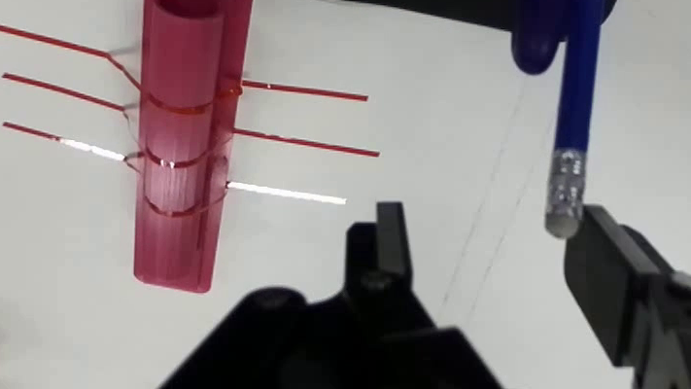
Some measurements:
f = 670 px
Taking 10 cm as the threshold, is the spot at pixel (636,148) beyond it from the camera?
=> Yes.
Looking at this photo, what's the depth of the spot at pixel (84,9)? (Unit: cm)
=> 28.1
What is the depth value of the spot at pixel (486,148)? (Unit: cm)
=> 31.3
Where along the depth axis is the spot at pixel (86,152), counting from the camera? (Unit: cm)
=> 33.0
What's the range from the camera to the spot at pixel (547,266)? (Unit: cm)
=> 36.0
